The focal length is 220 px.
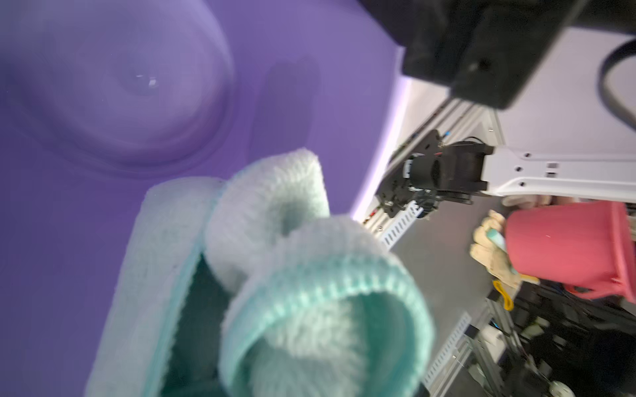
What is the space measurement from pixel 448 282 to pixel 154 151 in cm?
64.0

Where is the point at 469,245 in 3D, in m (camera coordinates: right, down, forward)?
(0.404, 0.121, 0.578)

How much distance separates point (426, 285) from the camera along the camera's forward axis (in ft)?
1.704

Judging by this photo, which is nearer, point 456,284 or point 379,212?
point 379,212

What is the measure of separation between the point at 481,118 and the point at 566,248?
1.033ft

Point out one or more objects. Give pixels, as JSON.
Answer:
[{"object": "bunched cloth", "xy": [292, 275]}]

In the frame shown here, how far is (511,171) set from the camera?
11.55 inches

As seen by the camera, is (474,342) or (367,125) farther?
(474,342)

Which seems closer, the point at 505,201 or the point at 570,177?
the point at 570,177

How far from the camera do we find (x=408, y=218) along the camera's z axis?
470 mm

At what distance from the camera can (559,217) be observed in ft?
1.630

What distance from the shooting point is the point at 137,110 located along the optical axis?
0.607 feet

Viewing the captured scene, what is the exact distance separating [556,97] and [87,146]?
2.585 ft

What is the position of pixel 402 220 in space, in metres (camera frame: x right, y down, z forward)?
(0.185, 0.049, 0.464)

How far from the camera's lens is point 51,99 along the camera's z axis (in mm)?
162

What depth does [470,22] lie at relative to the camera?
0.212 ft

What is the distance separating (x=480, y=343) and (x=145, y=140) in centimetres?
87.0

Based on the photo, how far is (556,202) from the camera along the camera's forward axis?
54.4 centimetres
